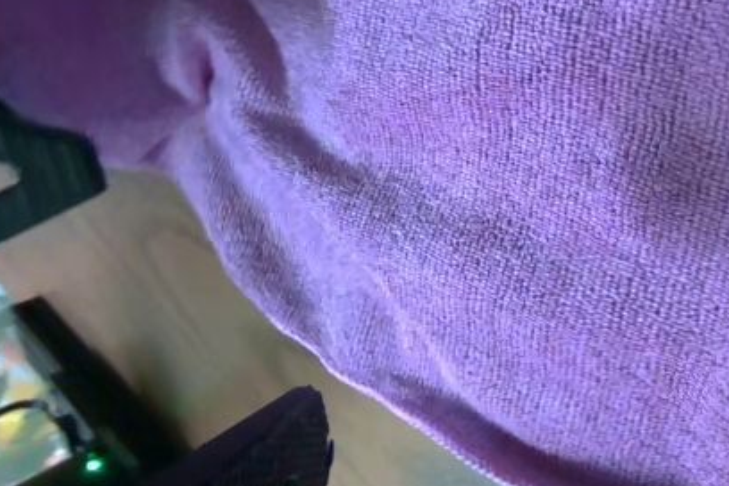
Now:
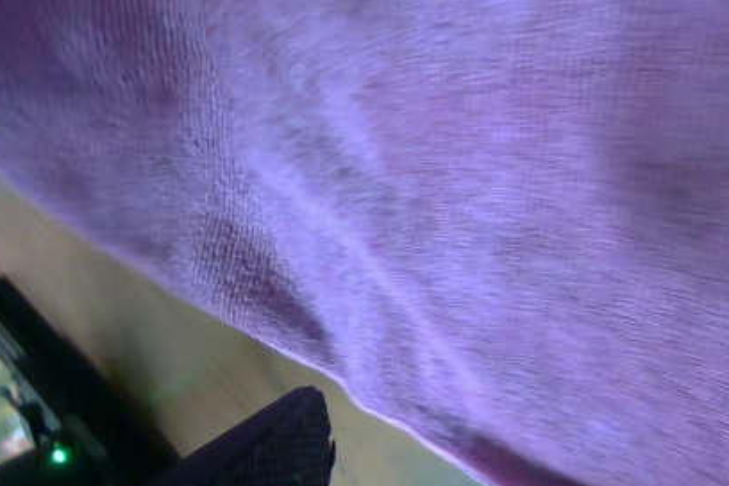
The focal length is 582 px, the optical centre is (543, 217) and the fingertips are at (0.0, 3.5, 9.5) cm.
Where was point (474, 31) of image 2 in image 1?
[439, 41]
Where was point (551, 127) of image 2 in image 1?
[508, 127]
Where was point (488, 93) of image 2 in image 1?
[453, 98]
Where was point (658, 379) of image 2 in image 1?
[602, 361]
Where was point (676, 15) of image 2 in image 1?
[614, 25]
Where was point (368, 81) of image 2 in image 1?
[344, 87]
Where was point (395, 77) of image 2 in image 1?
[369, 84]
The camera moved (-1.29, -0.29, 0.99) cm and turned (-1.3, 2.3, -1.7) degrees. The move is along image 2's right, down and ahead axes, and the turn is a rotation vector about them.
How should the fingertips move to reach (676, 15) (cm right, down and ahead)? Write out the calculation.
In image 1: (614, 25)
Lens distortion: small
Without the rotation = (614, 25) rotated by (1.3, -2.3, 1.7) degrees = (597, 13)
Disparity in x = 597 − 676 = -79 px
Pixels from centre = 597 − 543 = 54 px
Depth = (focal length × move right − pixels from centre × move ahead) / disparity = (582 × (-1.29) − 54 × 0.99) / (-79) = (-750.78 − 53.46) / (-79) = -804.24 / (-79) = 10.2 cm
Right of the camera = (x − centre x) × depth / focal length = (676 − 543) × 10.2 / 582 = 2.3 cm
Down from the camera = (y − centre y) × depth / focal length = (15 − 217) × 10.2 / 582 = -3.5 cm
Offset = (right, down, depth) − fingertips = (2.3, -3.5, 10.2) − (0.0, 3.5, 9.5) = (2.3, -7.0, 0.7) cm
If I closed now, would that point be between the fingertips? no
